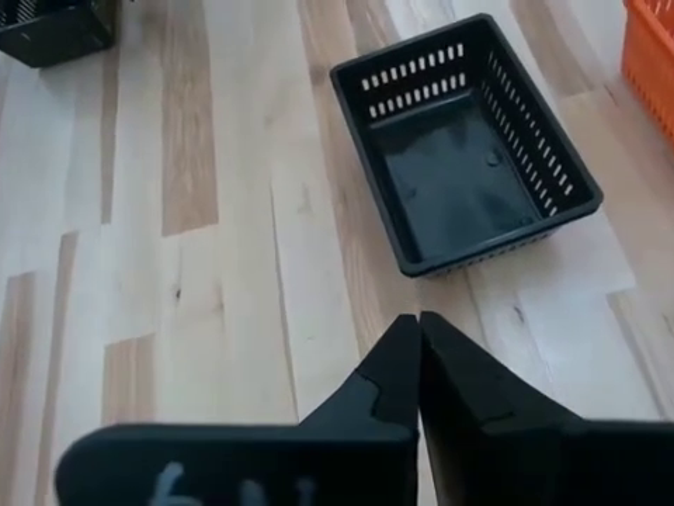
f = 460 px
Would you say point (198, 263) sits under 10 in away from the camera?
no

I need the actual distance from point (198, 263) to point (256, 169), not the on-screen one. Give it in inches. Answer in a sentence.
Point (198, 263) and point (256, 169) sit about 3.4 in from each other.

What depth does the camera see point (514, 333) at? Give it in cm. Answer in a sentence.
Point (514, 333) sits 27.2 cm from the camera.

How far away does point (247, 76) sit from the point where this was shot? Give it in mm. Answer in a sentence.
Point (247, 76) lies at roughly 408 mm from the camera.

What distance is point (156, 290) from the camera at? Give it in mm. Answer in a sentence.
In camera coordinates, point (156, 290) has a depth of 343 mm.

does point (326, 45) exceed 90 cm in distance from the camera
no

